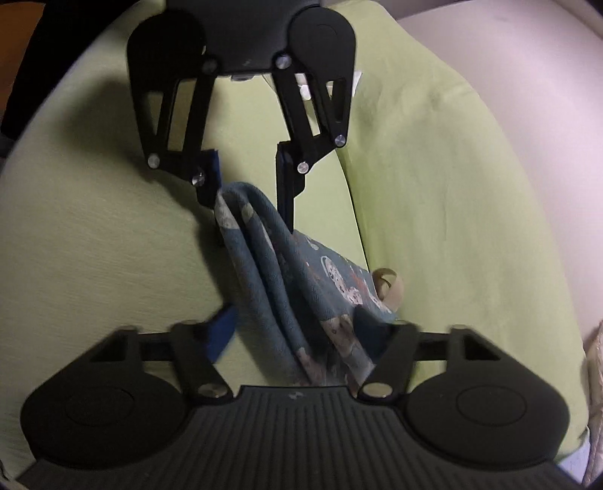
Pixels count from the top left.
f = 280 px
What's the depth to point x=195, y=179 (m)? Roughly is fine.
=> 0.14 m
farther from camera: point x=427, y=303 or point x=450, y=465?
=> point x=427, y=303
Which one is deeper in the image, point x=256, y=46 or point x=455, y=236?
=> point x=455, y=236
